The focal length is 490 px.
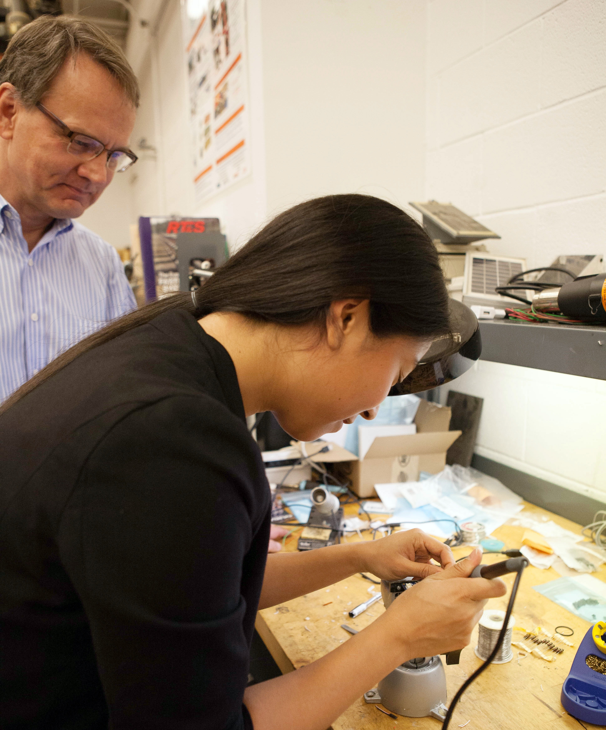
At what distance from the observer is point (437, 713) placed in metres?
0.72

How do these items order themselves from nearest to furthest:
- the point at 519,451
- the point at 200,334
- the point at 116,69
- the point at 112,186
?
the point at 200,334 < the point at 116,69 < the point at 519,451 < the point at 112,186

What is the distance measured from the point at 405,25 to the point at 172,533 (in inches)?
75.9

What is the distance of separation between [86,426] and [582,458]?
49.1 inches

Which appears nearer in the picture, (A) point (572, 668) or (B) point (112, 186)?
(A) point (572, 668)

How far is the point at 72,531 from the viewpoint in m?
0.46

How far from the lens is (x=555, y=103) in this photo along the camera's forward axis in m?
1.29

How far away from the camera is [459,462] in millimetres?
1604

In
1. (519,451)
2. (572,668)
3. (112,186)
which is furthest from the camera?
(112,186)

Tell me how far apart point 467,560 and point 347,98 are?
5.14 feet

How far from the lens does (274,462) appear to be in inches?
62.8

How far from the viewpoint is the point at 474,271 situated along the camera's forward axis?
1.27 meters

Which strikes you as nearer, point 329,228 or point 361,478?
point 329,228

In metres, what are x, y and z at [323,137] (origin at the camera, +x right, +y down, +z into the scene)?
(0.07, -0.79, 1.69)

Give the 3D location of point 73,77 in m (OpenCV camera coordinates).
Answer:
(-0.52, -0.65, 1.10)

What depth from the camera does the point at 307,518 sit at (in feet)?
4.46

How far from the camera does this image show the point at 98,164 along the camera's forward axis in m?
1.21

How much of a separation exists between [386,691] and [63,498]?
587 mm

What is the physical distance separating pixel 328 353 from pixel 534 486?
1012 millimetres

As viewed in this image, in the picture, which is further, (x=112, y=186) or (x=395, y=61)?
(x=112, y=186)

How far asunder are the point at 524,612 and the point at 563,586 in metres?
0.13

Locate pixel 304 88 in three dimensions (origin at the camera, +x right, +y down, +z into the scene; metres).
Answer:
(0.01, -0.93, 1.65)

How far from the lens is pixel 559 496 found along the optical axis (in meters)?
1.32
